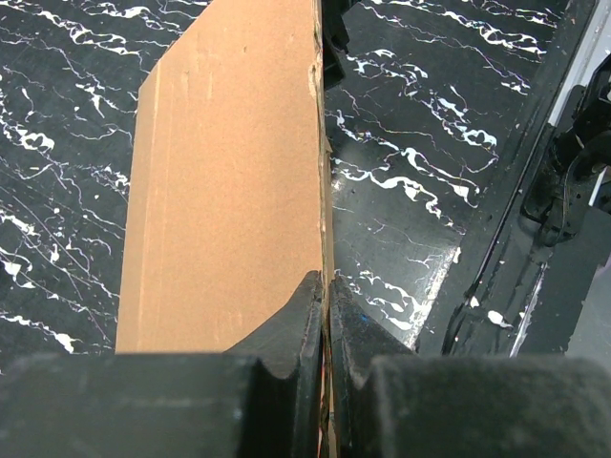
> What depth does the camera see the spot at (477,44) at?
About 547 millimeters.
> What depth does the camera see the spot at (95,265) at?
About 491 millimeters.
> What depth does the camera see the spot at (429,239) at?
About 482 millimeters.
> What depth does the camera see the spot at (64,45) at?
About 571 millimeters.
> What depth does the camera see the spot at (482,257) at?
About 478 millimeters.
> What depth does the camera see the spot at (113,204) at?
About 510 millimeters.
